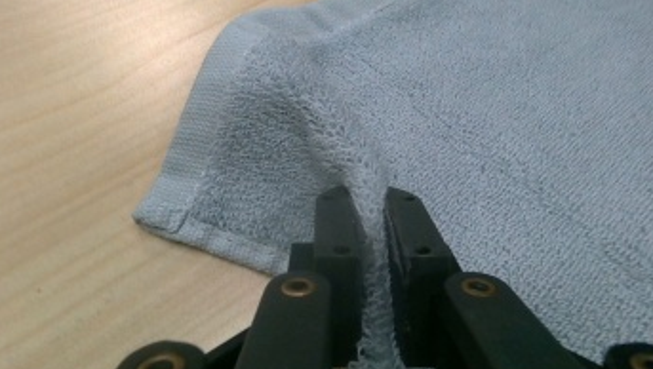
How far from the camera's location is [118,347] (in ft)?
0.328

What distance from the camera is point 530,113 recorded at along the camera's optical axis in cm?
14.7

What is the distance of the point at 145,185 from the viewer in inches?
4.83

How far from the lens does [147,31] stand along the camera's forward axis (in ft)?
0.530

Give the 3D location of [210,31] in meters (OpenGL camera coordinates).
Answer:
(-0.046, 0.060, -0.164)

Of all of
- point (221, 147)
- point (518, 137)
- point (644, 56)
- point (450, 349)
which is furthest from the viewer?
point (644, 56)

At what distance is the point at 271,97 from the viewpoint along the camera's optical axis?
107 millimetres

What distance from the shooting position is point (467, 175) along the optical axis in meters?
0.122

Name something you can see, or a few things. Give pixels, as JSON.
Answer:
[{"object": "cloth", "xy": [370, 253]}]

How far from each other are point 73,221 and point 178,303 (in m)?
0.040

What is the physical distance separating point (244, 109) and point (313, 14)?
0.079m

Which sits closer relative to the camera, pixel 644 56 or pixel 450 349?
pixel 450 349

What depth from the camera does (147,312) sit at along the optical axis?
10.5cm

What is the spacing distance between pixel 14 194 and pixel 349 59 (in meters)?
0.116

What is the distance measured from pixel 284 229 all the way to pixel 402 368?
1.62 inches

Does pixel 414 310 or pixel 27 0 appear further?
pixel 27 0

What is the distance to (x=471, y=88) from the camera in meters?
0.153

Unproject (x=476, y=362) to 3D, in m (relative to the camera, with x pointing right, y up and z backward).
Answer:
(0.021, -0.025, -0.057)
